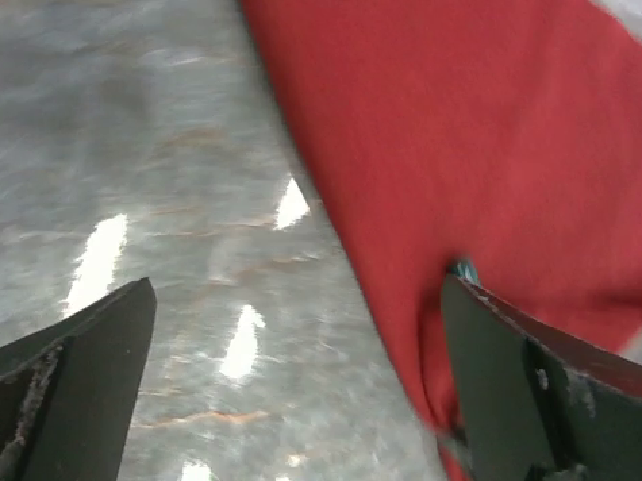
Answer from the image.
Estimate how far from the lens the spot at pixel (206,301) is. 203 mm
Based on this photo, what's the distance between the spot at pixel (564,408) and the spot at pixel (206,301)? 145 mm
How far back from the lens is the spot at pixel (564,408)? 83 mm
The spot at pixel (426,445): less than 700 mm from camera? yes
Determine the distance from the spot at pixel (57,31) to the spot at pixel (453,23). 161 mm
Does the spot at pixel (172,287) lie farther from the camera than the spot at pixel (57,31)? yes
